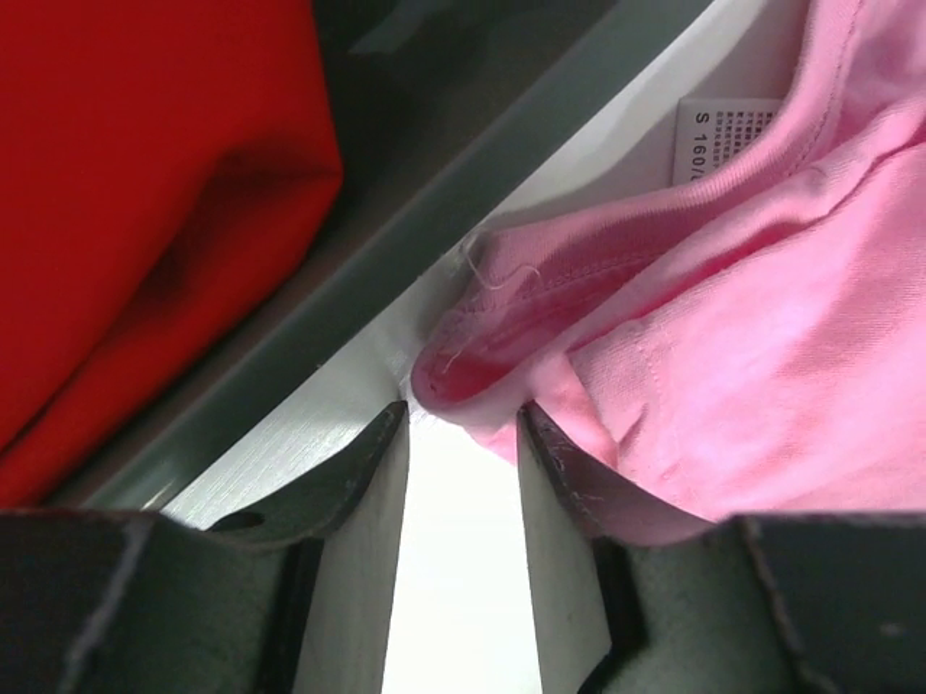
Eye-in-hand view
A box must be placed so both the white size label located at (731, 130) and the pink hem located at (494, 369) are to its right in the image. Which one should it sit just beside, the pink hem located at (494, 369) or the white size label located at (731, 130)?
[A] the pink hem
[B] the white size label
[A] the pink hem
If the camera pans right, will the white size label located at (731, 130) drift toward the middle of the frame?
[A] yes
[B] no
[A] yes
In OpenGL-style texture coordinates with v = 0 at the bottom of the image, which has the smaller v, the pink hem located at (494, 369) or the white size label located at (731, 130)?
[A] the pink hem
[B] the white size label
[A] the pink hem
If a horizontal line sweeps up the photo from its bottom edge, which would it touch first, the white size label located at (731, 130) or the pink hem located at (494, 369)?
[A] the white size label
[B] the pink hem
[B] the pink hem
